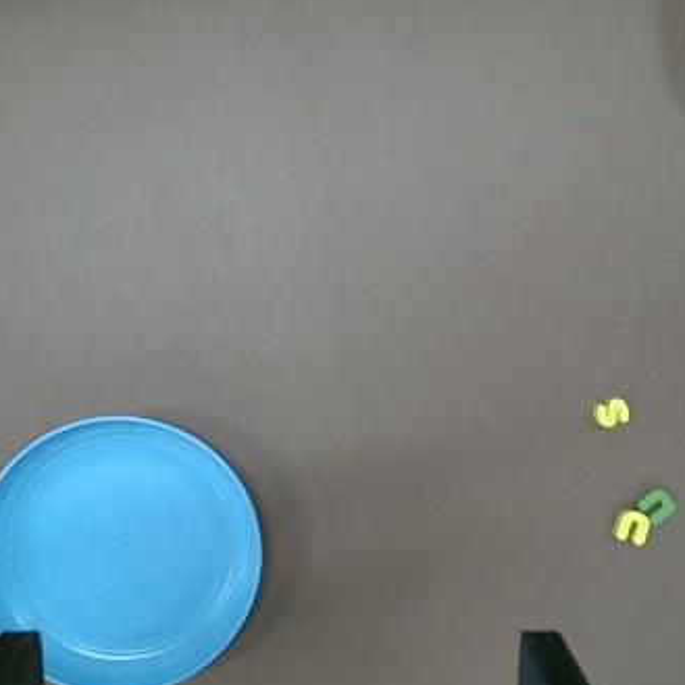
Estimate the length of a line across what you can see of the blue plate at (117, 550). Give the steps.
True span ≈ 19.8 cm
Edge pixels: (19, 455), (218, 654)
Span in pixels = √((218 − 19)² + (654 − 455)²) = 281 px
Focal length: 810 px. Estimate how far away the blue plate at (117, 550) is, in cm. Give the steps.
Depth = focal length × true span ÷ span in pixels = 810 × 19.8 ÷ 281 = 57.1 cm
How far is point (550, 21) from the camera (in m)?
0.595
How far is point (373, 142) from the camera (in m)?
0.587
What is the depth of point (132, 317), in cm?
57.9
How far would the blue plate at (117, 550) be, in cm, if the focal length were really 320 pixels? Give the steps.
Depth = focal length × true span ÷ span in pixels = 320 × 19.8 ÷ 281 = 22.5 cm
